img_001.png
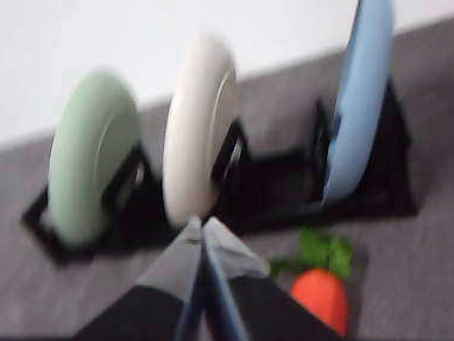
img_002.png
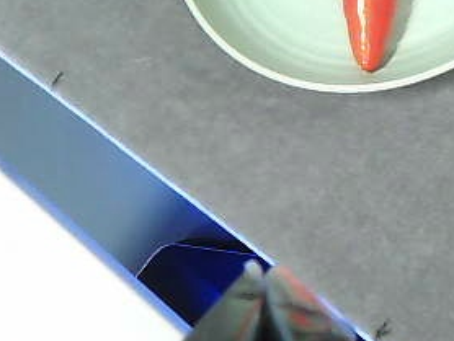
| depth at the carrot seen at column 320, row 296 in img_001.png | 385 mm |
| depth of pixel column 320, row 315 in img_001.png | 376 mm |
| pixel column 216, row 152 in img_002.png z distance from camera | 369 mm |
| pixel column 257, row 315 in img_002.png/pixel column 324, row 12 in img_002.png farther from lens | pixel column 324, row 12 in img_002.png |
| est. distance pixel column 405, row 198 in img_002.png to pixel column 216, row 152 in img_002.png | 96 mm |
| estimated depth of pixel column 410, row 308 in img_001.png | 391 mm |
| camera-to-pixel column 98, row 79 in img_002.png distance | 398 mm |
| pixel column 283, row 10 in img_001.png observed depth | 780 mm |
